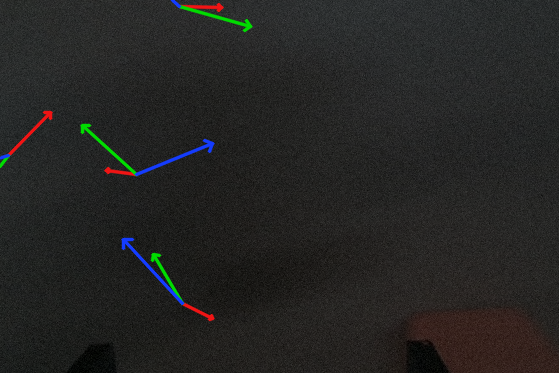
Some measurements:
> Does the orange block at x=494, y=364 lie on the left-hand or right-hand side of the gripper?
right
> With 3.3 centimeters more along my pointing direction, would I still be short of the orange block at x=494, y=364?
yes
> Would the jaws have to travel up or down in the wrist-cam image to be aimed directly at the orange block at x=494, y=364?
down
